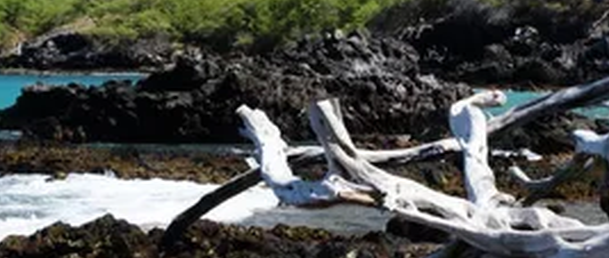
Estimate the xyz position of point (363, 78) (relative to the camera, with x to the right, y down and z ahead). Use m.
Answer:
(1.71, -1.44, 37.67)

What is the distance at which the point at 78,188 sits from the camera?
2314 centimetres

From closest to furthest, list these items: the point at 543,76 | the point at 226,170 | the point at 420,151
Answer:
the point at 420,151
the point at 226,170
the point at 543,76

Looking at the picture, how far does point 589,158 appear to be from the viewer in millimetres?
11874

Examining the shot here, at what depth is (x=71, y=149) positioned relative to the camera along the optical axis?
30574 millimetres

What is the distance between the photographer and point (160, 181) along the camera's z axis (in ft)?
80.0

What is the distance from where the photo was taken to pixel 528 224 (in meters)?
9.25

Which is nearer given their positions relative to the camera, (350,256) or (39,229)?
(350,256)

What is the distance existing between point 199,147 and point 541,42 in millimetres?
40724

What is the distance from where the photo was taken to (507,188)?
21831 millimetres

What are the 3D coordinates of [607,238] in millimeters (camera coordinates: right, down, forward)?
(1962, 707, 8489)

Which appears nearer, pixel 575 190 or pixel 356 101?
pixel 575 190

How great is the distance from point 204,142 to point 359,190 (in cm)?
2639

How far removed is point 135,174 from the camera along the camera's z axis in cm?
2522

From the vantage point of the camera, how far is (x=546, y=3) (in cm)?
7357

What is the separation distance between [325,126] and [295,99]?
25838 millimetres

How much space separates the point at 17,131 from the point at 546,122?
16517mm

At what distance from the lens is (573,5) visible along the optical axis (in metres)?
72.4

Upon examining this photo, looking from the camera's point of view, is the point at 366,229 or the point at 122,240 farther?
the point at 366,229

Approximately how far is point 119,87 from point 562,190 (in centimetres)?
1941

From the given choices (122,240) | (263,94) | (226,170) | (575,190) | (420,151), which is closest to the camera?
(420,151)

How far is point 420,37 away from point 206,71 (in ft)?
135

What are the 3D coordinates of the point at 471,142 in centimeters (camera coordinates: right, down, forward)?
(132, 11, 1042)
